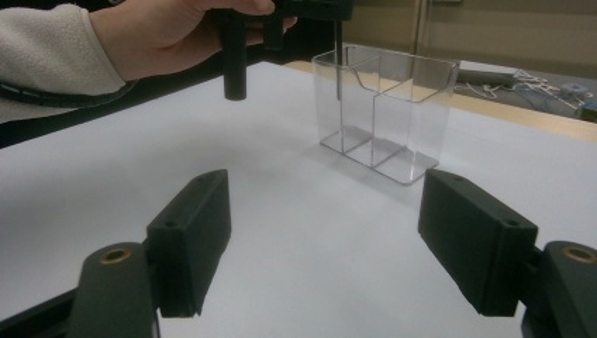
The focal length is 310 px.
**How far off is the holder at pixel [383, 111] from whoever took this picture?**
10.5 in

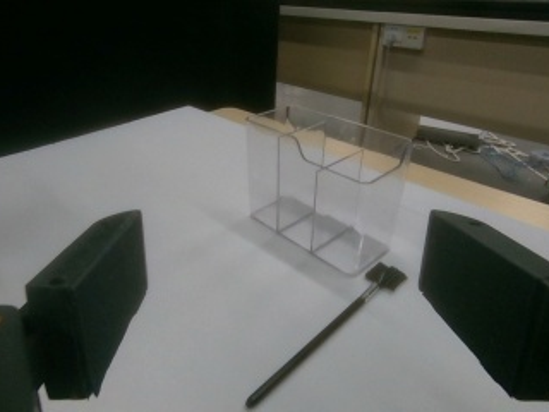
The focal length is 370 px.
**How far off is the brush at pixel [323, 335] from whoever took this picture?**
9.9 in

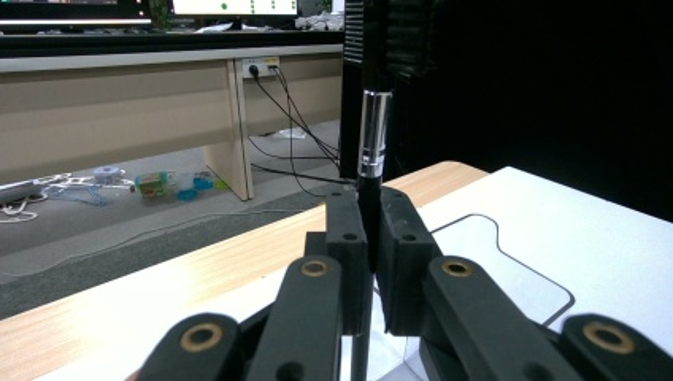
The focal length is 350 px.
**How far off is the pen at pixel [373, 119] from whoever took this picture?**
3.5 in

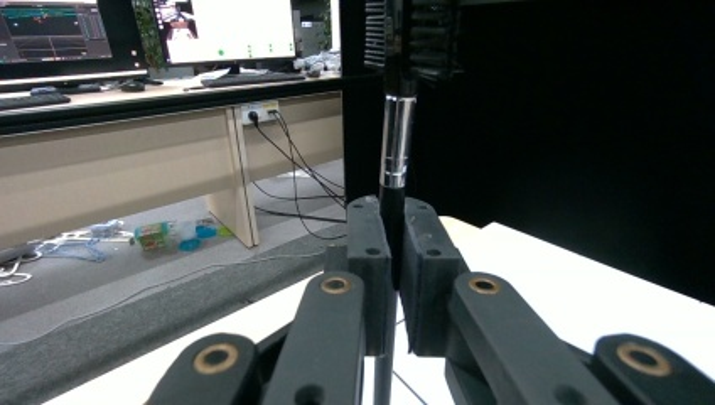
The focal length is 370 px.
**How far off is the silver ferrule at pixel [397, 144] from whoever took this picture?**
3.6 in

